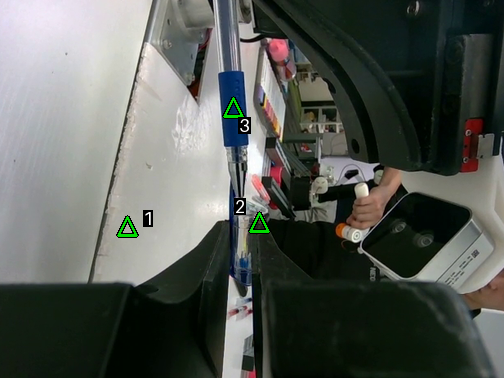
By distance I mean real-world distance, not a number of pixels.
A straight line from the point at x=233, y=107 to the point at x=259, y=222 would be 0.049 m long.
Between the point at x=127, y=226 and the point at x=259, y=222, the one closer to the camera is the point at x=259, y=222.
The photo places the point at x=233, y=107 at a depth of 0.125 m.
